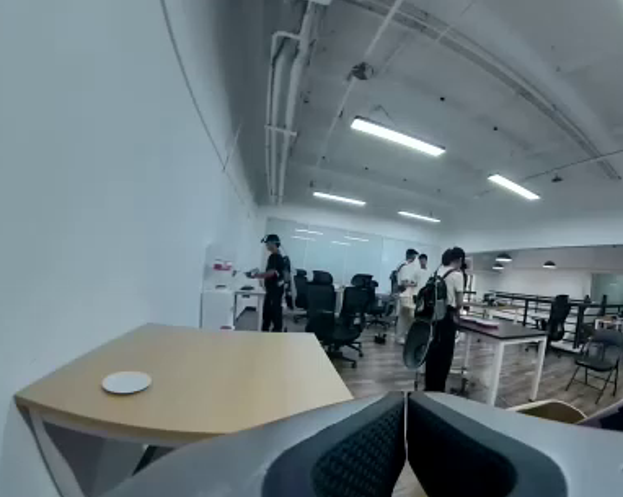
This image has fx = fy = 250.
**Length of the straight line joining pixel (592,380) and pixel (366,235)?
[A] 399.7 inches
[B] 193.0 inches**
[B] 193.0 inches

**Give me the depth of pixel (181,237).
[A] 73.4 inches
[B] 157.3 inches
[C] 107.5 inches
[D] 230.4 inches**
[A] 73.4 inches

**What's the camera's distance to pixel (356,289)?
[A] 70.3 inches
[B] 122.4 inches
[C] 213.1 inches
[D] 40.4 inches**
[B] 122.4 inches

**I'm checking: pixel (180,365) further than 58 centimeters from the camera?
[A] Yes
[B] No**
[A] Yes

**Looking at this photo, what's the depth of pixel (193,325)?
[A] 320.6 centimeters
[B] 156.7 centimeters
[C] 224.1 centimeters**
[C] 224.1 centimeters

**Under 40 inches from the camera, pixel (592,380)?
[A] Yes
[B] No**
[B] No

